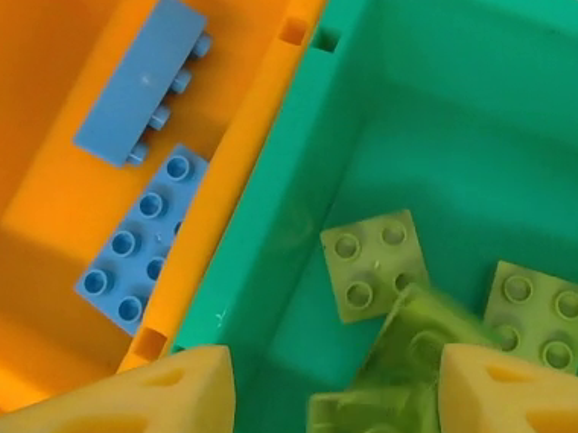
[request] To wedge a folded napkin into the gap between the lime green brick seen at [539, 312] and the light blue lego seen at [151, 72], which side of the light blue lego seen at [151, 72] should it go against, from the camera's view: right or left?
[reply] right
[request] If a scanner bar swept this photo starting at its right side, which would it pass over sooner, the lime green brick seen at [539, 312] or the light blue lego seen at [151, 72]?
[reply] the lime green brick
